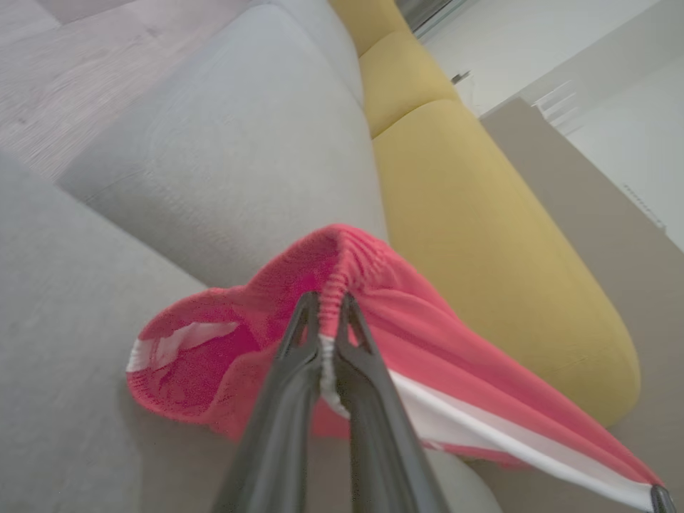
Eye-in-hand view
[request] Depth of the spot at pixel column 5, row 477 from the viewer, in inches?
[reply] 5.1 in
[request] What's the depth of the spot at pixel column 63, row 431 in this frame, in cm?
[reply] 15.5 cm
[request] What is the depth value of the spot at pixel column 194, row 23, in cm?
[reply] 134.4 cm
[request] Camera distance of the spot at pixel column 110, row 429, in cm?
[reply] 17.2 cm
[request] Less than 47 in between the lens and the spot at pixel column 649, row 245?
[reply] Yes
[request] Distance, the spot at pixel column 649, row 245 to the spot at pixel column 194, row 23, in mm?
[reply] 1662 mm
